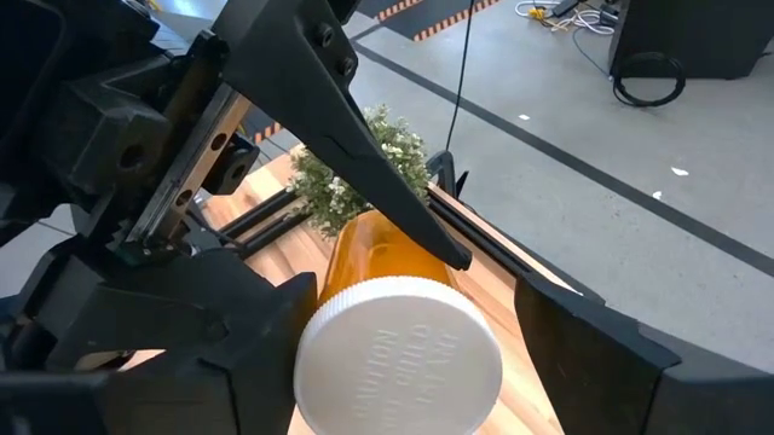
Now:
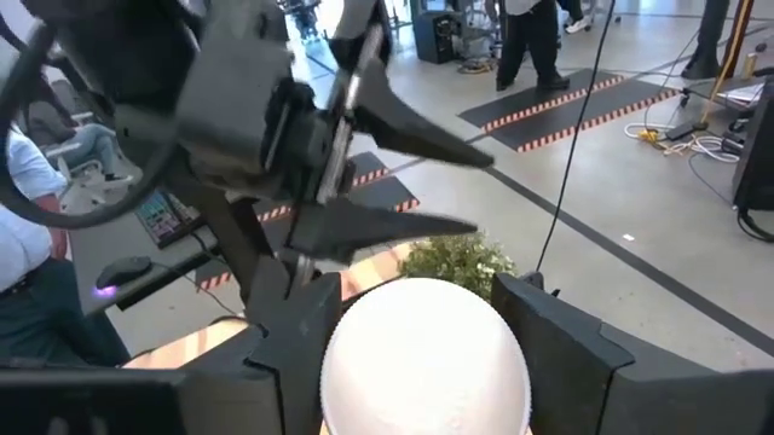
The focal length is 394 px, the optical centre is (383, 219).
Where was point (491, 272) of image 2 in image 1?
[399, 152]
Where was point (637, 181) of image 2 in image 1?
[529, 61]
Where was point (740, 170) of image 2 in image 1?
[615, 42]
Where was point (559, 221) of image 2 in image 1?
[461, 109]
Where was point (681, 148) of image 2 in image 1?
[566, 23]
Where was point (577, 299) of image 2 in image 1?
[486, 181]
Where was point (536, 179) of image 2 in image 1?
[435, 68]
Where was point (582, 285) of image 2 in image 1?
[487, 167]
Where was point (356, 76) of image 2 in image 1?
moved
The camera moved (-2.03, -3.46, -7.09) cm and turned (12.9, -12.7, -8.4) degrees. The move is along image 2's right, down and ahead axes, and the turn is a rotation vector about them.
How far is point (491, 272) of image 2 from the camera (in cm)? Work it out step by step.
In image 1: (399, 152)
Lens distortion: small
With the camera's turn undone = (399, 152) rotated by (-12.9, 12.7, 8.4) degrees = (491, 250)
Shift in y = 250 − 272 = -22 px
Pixels from centre = 250 − 219 = 31 px
Depth = (focal length × move down − pixels from centre × move ahead) ÷ shift = (394 × (-3.46) − 31 × (-7.09)) ÷ (-22) = (-1363.24 − (-219.79)) ÷ (-22) = -1143.45 ÷ (-22) = 52.0 cm
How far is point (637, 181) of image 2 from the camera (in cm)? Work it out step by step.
In image 1: (529, 61)
Lens distortion: small
With the camera's turn undone = (529, 61) rotated by (-12.9, 12.7, 8.4) degrees = (644, 175)
Shift in x = 644 − 637 = 7 px, too small to triangulate
Depth ≈ 226.0 cm
